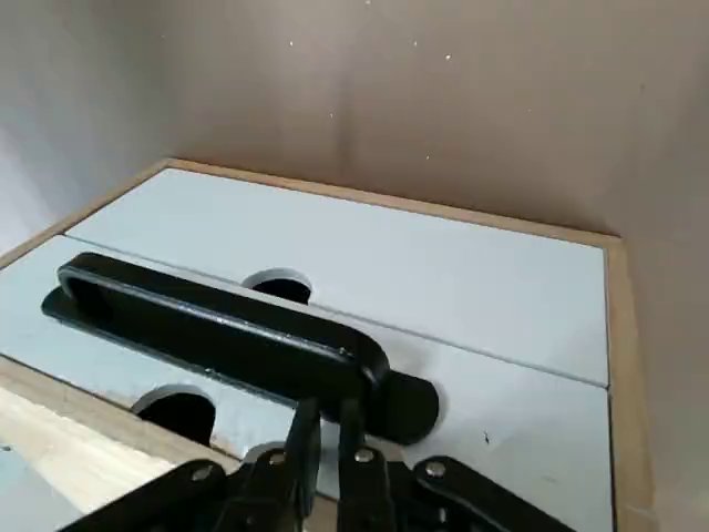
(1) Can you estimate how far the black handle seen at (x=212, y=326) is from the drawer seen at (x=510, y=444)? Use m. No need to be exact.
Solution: Roughly 0.12 meters.
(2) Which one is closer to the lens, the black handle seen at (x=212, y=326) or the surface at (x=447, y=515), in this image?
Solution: The surface at (x=447, y=515).
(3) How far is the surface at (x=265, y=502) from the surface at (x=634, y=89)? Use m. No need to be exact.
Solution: Roughly 0.24 meters.
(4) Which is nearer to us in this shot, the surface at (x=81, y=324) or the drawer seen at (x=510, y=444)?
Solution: The drawer seen at (x=510, y=444).
